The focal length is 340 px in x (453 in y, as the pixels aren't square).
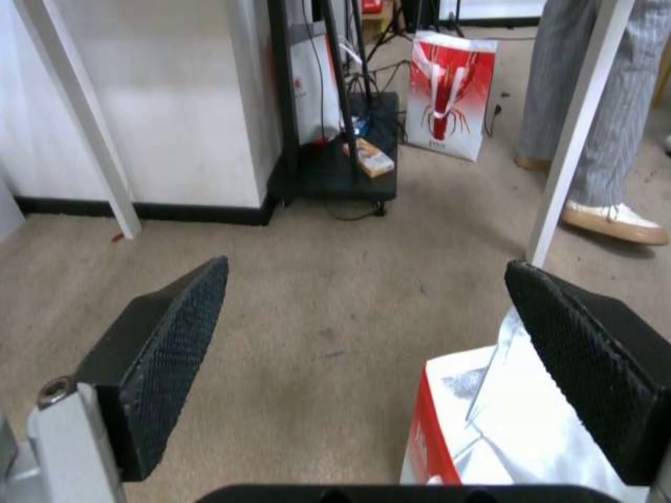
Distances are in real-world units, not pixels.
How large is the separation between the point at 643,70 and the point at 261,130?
97.1 cm

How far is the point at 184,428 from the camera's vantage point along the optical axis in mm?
653

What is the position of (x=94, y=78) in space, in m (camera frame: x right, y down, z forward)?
(-0.656, -0.355, 0.910)

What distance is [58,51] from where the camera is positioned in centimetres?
80.4

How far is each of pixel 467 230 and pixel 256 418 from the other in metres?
0.71

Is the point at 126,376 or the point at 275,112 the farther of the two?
the point at 275,112

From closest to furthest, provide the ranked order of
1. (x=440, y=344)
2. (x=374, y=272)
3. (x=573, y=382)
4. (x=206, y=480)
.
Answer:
(x=573, y=382) → (x=206, y=480) → (x=440, y=344) → (x=374, y=272)

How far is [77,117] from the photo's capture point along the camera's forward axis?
2.836ft

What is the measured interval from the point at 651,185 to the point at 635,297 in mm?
510

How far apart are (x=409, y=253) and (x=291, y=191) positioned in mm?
392

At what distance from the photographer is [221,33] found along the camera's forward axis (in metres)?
0.81

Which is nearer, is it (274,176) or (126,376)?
(126,376)

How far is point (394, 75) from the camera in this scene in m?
1.84

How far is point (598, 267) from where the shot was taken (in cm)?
86.6

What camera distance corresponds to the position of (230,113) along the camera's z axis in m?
0.91

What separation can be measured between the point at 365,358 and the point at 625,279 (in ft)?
2.21

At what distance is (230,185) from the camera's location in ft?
3.34

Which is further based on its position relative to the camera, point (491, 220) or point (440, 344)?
point (491, 220)

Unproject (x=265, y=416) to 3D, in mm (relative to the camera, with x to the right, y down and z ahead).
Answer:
(-138, 241, 665)

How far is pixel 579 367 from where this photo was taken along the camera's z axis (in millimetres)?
87

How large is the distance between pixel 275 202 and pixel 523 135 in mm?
882

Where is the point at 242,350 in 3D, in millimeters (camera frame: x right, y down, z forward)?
(-214, 166, 771)

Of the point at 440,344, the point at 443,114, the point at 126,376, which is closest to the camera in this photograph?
the point at 126,376
